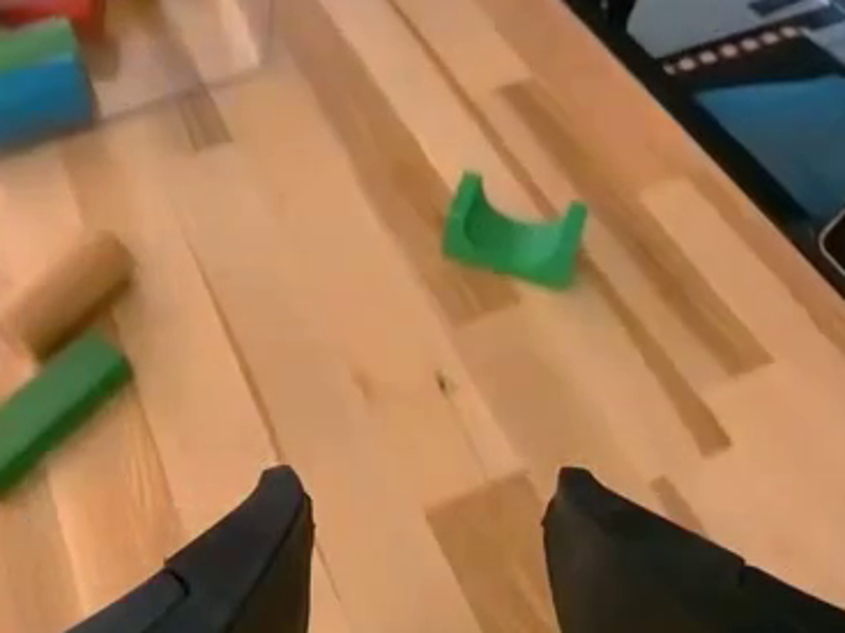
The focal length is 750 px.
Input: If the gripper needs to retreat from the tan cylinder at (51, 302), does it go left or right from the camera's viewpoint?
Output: Right.
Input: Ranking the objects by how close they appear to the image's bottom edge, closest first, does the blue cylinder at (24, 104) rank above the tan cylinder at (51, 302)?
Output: No.
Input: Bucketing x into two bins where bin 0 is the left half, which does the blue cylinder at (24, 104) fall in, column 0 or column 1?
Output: Column 0.
